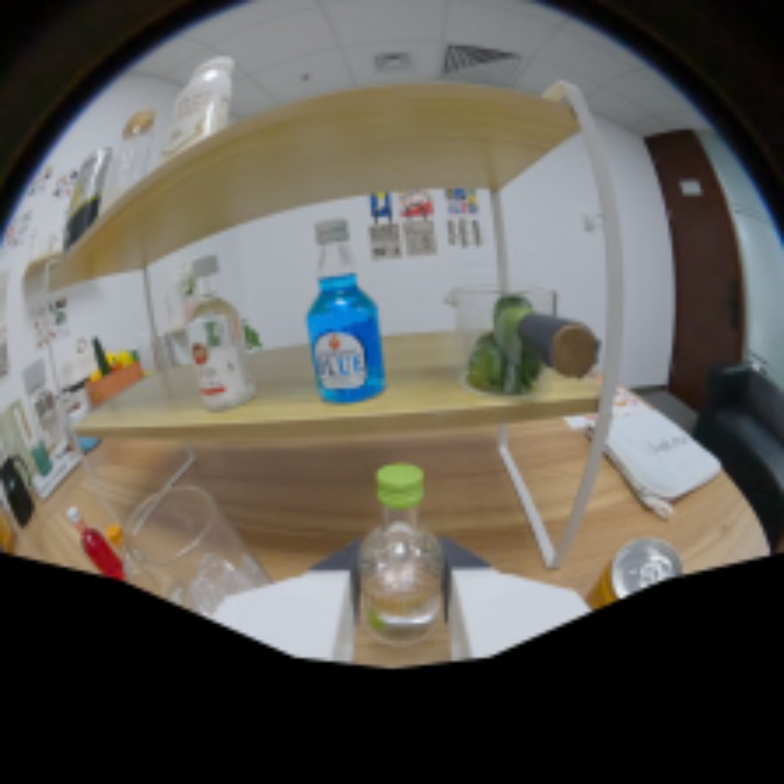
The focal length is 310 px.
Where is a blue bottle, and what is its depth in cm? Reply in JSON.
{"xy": [344, 327], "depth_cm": 14.9}
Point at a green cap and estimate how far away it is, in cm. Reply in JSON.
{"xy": [400, 484], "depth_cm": 9.7}
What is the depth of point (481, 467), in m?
0.35
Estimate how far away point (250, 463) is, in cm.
40.5
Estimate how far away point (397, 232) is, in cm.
172.4
